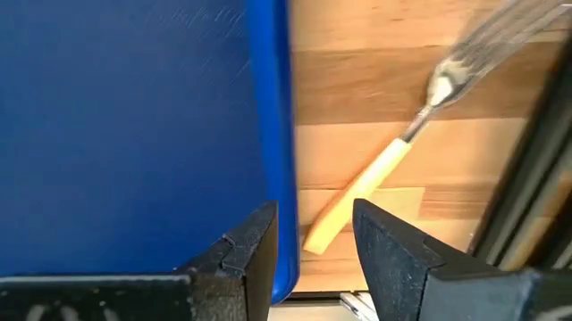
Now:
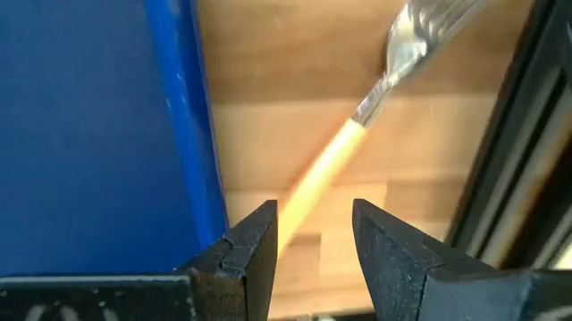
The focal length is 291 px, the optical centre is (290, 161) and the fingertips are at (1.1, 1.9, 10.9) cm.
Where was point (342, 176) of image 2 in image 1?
[385, 181]
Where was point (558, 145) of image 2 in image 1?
out of view
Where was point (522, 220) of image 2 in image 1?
[548, 222]
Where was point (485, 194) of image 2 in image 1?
[512, 199]
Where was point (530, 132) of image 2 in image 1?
[554, 148]
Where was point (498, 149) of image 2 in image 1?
[524, 163]
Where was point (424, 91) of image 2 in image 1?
[461, 116]
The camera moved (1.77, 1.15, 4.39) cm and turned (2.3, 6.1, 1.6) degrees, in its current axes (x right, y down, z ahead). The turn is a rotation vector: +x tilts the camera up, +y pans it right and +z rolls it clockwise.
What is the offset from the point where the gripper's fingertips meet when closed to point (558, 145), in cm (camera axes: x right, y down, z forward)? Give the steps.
Same point in image 1: out of view, so can't triangulate
Estimated depth ≈ 15.6 cm
Right of the camera = (x − centre x) × depth / focal length = (558 − 290) × 15.6 / 291 = 14.4 cm
Down from the camera = (y − centre y) × depth / focal length = (145 − 161) × 15.6 / 291 = -0.9 cm
From the fingertips = (right, down, depth) − fingertips = (14.4, -0.9, 15.6) − (1.1, 1.9, 10.9) = (13.3, -2.8, 4.7) cm
Between the fingers? no
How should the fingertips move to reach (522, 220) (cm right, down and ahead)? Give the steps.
Same point in image 1: (548, 222)
Lens distortion: small
Corrected for the turn = (548, 222) rotated by (-2.3, -6.1, -1.6) degrees = (501, 222)
Disparity in x = 501 − 522 = -21 px
Pixels from centre = 501 − 290 = 211 px
Depth = (focal length × move right − pixels from centre × move ahead) / disparity = (291 × 1.77 − 211 × 4.39) / (-21) = (515.07 − 926.29) / (-21) = -411.22 / (-21) = 19.6 cm
Right of the camera ≈ 15.8 cm
Down from the camera ≈ 4.1 cm
From the fingertips = (right, down, depth) − fingertips = (15.8, 4.1, 19.6) − (1.1, 1.9, 10.9) = (14.7, 2.2, 8.7) cm
Between the fingers? no
